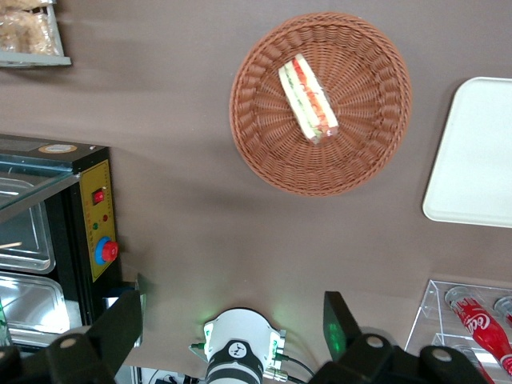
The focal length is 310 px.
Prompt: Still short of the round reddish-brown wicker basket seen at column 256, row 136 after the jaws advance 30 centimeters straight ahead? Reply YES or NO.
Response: YES.

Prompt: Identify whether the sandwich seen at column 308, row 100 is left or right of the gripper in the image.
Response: Right.

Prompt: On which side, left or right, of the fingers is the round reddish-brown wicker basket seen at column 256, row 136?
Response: Right.

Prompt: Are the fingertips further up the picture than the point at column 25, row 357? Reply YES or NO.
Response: YES.

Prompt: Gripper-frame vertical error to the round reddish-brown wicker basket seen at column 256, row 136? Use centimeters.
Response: Up 9.3 centimeters.

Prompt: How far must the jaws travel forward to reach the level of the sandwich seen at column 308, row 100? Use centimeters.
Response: Approx. 32.3 centimeters.

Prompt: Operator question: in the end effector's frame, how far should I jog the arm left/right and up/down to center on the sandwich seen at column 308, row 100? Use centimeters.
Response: Right 8.8 centimeters and up 14.3 centimeters.

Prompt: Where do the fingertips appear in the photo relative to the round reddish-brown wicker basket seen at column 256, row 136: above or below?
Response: Below.

